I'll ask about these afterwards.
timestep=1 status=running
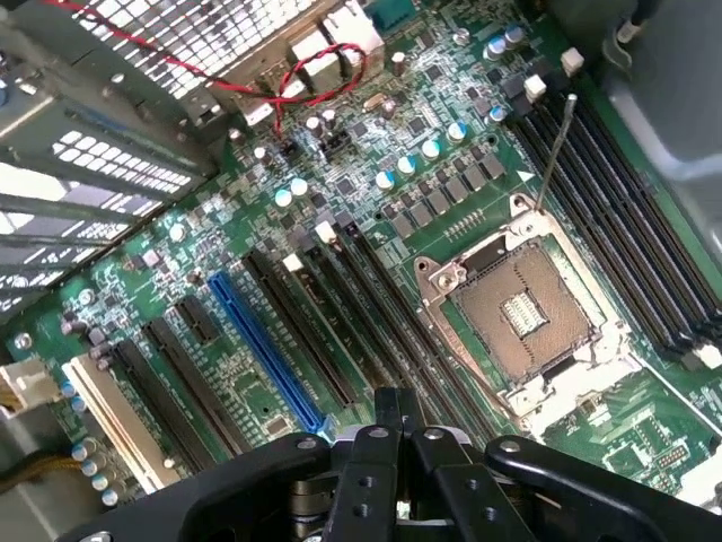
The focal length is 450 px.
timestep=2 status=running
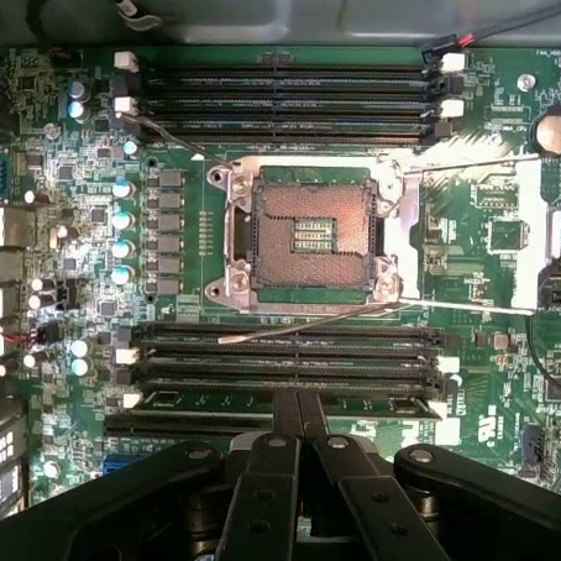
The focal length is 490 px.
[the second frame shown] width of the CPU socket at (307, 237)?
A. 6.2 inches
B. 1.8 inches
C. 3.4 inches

C. 3.4 inches

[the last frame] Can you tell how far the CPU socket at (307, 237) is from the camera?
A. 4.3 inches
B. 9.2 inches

B. 9.2 inches

